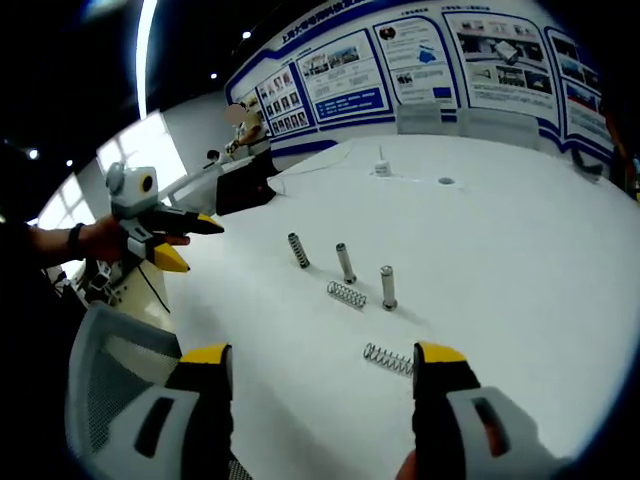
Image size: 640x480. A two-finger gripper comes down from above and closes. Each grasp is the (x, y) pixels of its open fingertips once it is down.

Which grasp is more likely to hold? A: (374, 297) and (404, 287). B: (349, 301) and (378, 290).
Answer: A

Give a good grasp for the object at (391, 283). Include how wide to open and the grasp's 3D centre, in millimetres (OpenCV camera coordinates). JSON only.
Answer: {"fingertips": [[370, 282], [409, 298]], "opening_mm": 47, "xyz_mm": [67, 44, 205]}

